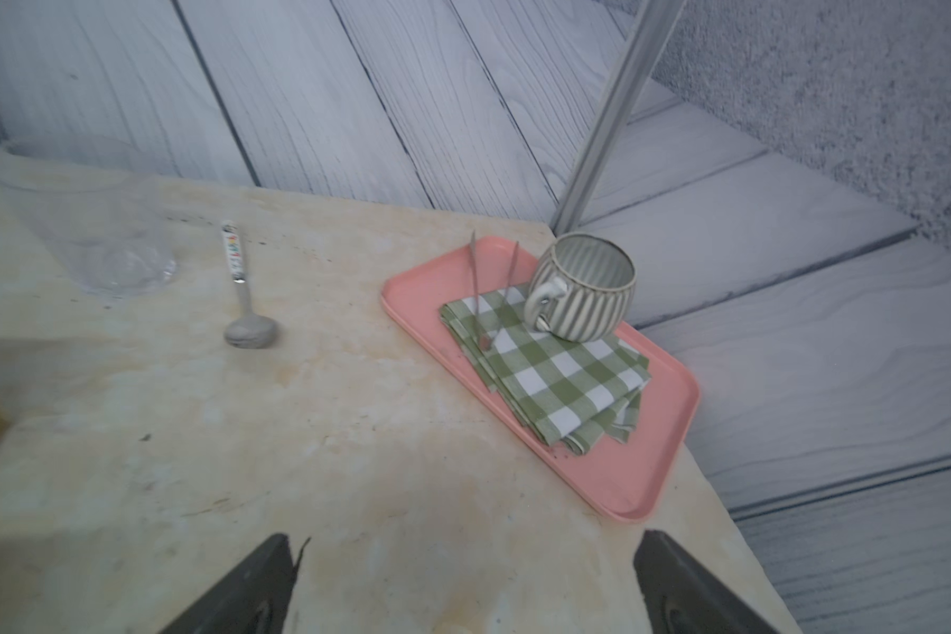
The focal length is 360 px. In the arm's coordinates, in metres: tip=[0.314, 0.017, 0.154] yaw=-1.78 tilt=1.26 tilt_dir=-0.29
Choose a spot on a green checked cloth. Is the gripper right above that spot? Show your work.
Green checked cloth: pixel (569, 388)
Spot straight below the gripper: (411, 623)
Gap right in the picture ≈ 0.118 m
Gap up in the picture ≈ 0.157 m
Picture right, in the arm's axes = (cos(yaw), sin(yaw)) = (cos(-1.78), sin(-1.78)) = (-0.208, -0.978)
Picture up, in the arm's axes = (-sin(yaw), cos(yaw)) = (0.978, -0.208)
Move = gap right × picture right + gap up × picture up = 0.118 × (-0.208, -0.978) + 0.157 × (0.978, -0.208) = (0.129, -0.148) m
New position = tip + move = (0.314, 0.017) + (0.129, -0.148) = (0.443, -0.131) m
Length of the move = √(0.129² + (-0.148)²) = 0.196 m
Lined up (within 0.02 m)? 0.196 ≥ 0.02, so no
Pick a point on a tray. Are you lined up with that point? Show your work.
Tray: pixel (618, 476)
Spot straight below the gripper: (411, 623)
Gap right in the picture ≈ 0.153 m
Gap up in the picture ≈ 0.093 m
Picture right, in the arm's axes = (cos(yaw), sin(yaw)) = (cos(-1.78), sin(-1.78)) = (-0.208, -0.978)
Picture up, in the arm's axes = (-sin(yaw), cos(yaw)) = (0.978, -0.208)
Move = gap right × picture right + gap up × picture up = 0.153 × (-0.208, -0.978) + 0.093 × (0.978, -0.208) = (0.059, -0.169) m
New position = tip + move = (0.314, 0.017) + (0.059, -0.169) = (0.373, -0.152) m
Length of the move = √(0.059² + (-0.169)²) = 0.179 m
Lined up (within 0.02 m)? 0.179 ≥ 0.02, so no
